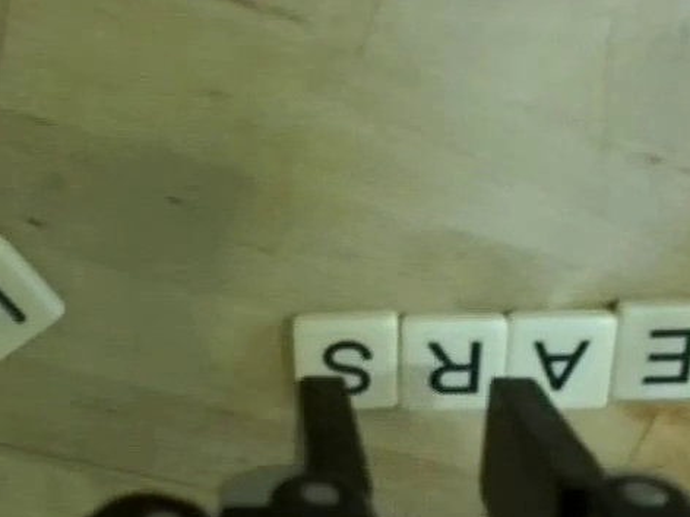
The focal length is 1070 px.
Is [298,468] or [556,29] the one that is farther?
[556,29]

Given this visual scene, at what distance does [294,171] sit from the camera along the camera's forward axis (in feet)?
0.598

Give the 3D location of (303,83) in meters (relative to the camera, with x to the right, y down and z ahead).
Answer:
(-0.007, -0.028, 0.176)

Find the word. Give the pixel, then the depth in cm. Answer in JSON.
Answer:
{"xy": [529, 341], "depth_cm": 19.4}

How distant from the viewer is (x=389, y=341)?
19.4cm

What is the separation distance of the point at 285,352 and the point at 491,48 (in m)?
0.064

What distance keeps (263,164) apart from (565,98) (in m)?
0.049

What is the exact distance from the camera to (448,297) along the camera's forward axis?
19.4 centimetres

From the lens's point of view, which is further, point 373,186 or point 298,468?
point 373,186

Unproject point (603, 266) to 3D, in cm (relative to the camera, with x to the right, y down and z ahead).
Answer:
(4.4, 0.2, 19.2)

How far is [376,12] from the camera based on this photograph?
17.2 centimetres

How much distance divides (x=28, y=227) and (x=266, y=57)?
2.01 inches

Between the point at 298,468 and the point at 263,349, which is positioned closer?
the point at 298,468

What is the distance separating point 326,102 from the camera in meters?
0.178

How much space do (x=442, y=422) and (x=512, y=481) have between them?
0.043m

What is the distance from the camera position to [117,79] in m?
0.174

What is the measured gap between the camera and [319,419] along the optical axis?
149 millimetres

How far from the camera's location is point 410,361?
0.194 m
